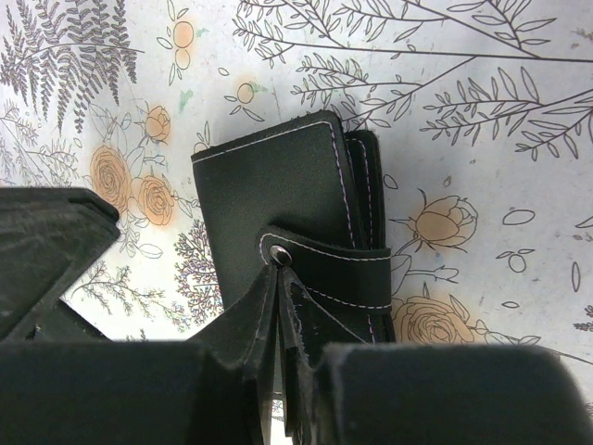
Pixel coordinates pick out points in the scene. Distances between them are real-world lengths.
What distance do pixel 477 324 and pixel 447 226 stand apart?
0.034 metres

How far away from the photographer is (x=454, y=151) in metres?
0.124

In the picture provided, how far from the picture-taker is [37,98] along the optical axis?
9.95 inches

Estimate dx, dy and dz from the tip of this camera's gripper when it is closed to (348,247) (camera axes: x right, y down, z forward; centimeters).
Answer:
(2.4, -1.1, -1.5)

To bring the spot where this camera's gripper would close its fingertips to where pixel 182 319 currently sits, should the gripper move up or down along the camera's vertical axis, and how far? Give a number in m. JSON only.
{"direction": "down", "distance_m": 0.034}

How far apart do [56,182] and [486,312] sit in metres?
0.264

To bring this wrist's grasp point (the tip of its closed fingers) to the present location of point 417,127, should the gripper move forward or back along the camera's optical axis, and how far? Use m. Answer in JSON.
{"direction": "back", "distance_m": 0.021}

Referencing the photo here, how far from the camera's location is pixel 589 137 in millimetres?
106

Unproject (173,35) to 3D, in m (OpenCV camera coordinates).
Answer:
(-0.055, -0.083, 0.176)

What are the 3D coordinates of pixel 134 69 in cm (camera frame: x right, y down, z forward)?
(-8.0, -7.5, 19.4)

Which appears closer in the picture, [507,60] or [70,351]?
[70,351]

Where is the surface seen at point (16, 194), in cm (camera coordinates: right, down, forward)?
(-6.9, -0.7, 9.5)

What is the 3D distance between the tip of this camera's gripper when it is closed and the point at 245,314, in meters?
0.054

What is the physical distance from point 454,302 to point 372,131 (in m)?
0.063

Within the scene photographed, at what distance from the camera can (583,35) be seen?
102 mm

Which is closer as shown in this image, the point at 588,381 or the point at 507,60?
the point at 588,381

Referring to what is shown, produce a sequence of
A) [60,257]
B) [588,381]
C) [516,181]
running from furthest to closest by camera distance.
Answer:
[516,181]
[60,257]
[588,381]

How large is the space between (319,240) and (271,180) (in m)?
0.028

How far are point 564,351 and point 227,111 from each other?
14.6cm

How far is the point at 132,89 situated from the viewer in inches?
7.83

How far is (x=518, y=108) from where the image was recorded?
113 millimetres

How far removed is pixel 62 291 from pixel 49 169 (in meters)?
0.205

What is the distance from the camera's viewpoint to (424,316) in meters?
0.141

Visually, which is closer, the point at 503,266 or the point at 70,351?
the point at 70,351

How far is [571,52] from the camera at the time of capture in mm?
104

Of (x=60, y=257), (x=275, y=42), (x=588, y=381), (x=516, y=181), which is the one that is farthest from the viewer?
(x=275, y=42)

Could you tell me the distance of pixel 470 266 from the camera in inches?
5.08
